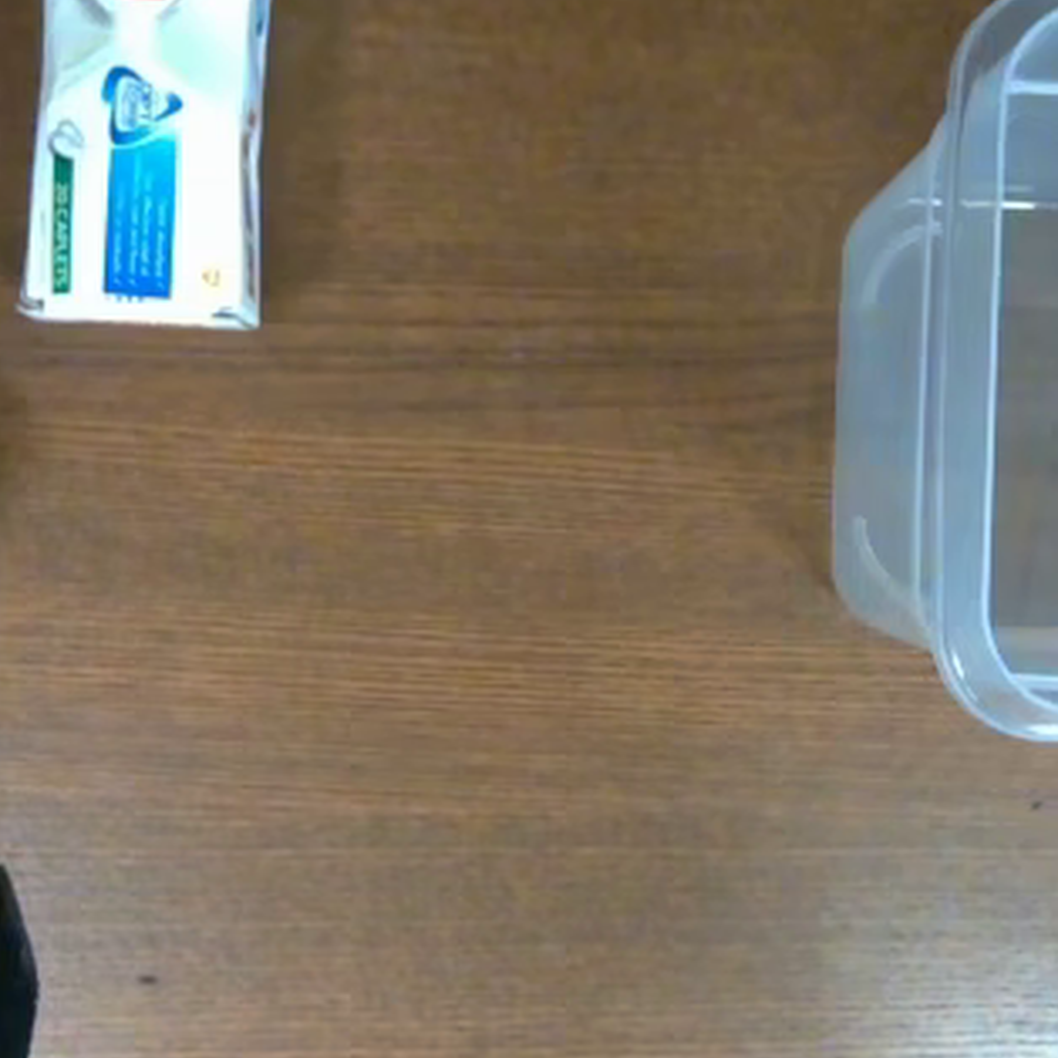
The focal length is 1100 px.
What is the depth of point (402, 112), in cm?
27.8
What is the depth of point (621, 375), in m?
0.283
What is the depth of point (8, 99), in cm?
27.1
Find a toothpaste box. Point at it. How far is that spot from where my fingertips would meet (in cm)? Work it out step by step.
Where the fingertips would meet: pixel (560, 923), depth ~ 9.5 cm
Toothpaste box: pixel (143, 224), depth ~ 24.0 cm
Forward = object depth - fingertip depth = 24.0 - 9.5 = 14.5 cm
Right of the fingertips ~ -9.3 cm
Down from the fingertips ~ -10.2 cm
Distance = sqrt(forward**2 + right**2 + down**2) = sqrt(14.5**2 + (-9.3)**2 + (-10.2)**2) = 20.0 cm
